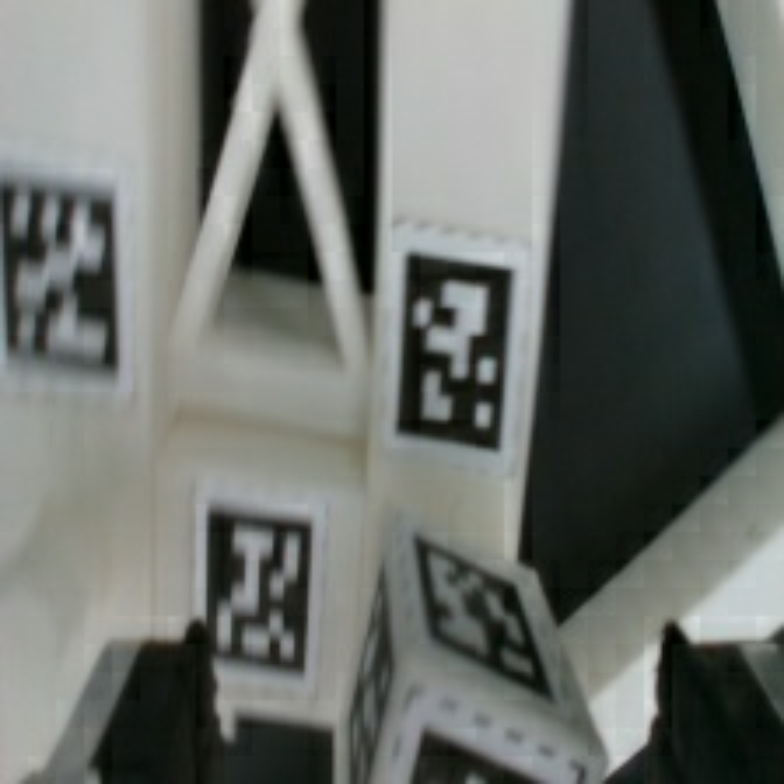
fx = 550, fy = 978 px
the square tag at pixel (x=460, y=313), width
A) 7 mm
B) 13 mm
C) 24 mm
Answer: C
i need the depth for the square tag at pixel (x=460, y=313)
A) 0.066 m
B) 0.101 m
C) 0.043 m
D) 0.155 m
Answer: B
